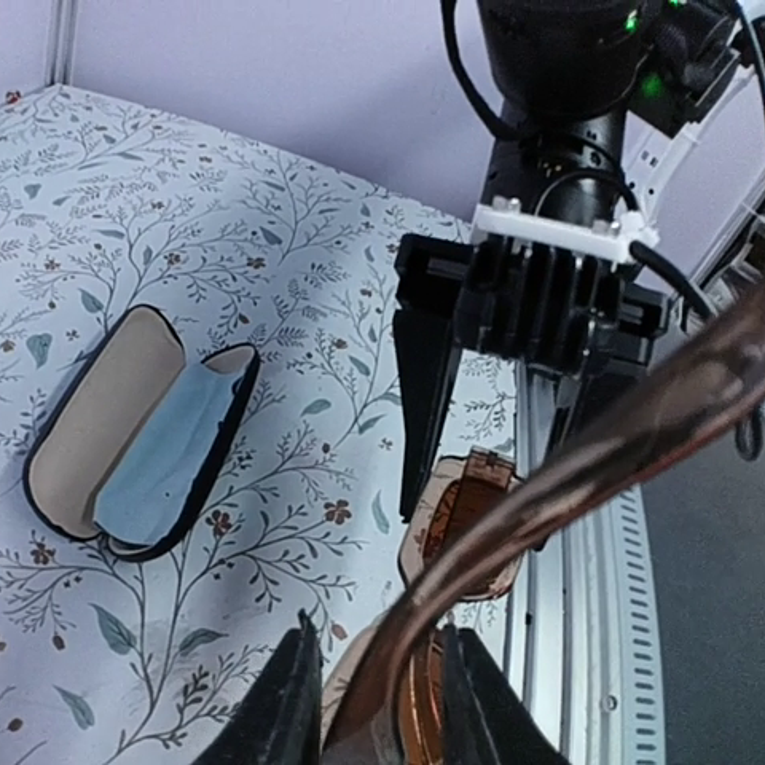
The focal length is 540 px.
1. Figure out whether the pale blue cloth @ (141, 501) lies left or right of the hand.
Confirmed: left.
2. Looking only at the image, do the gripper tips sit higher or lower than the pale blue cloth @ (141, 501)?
The gripper tips are lower in the image.
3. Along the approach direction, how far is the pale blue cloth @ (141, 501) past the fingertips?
146 millimetres along the approach axis.
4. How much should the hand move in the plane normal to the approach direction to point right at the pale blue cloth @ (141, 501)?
Move the gripper 126 millimetres to the left and 86 millimetres down.
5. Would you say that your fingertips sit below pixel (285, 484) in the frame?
Yes.
